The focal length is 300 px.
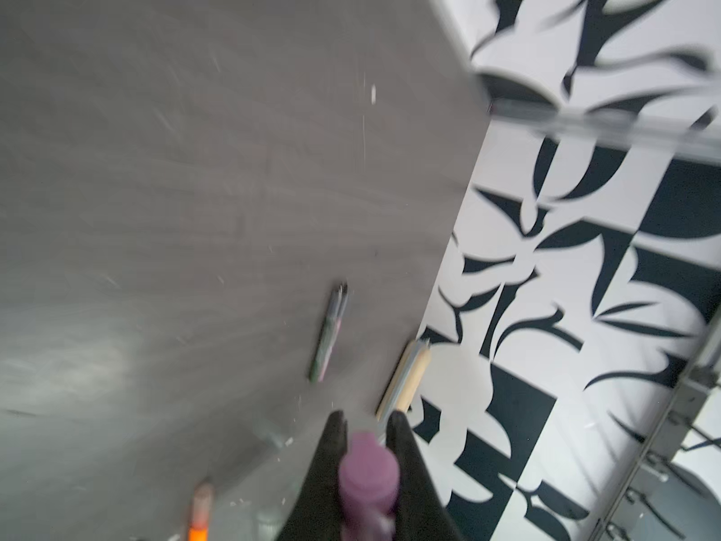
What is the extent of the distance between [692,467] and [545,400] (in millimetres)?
214

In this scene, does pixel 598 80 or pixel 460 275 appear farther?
pixel 460 275

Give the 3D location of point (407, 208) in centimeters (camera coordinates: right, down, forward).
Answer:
(6.8, -8.3, 43.0)

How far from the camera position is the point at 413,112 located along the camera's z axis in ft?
1.164

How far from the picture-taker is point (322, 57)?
22.4 centimetres

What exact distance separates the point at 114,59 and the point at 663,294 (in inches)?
29.69

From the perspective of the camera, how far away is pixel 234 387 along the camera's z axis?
0.902ft

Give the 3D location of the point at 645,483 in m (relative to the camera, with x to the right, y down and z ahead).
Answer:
(0.487, 0.340, 0.522)

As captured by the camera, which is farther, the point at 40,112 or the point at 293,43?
the point at 293,43

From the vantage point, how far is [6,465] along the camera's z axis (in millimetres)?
162

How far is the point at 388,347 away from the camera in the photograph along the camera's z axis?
57.2cm

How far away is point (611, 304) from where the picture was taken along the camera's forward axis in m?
0.557

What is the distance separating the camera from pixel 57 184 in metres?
0.136

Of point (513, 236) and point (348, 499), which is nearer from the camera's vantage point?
point (348, 499)

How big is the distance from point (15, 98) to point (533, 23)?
0.473m

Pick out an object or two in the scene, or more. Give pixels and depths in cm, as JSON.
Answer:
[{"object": "mauve pen cap", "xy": [369, 472], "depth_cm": 6.2}]

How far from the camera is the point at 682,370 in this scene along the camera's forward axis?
511 mm

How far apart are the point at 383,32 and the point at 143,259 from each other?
262mm
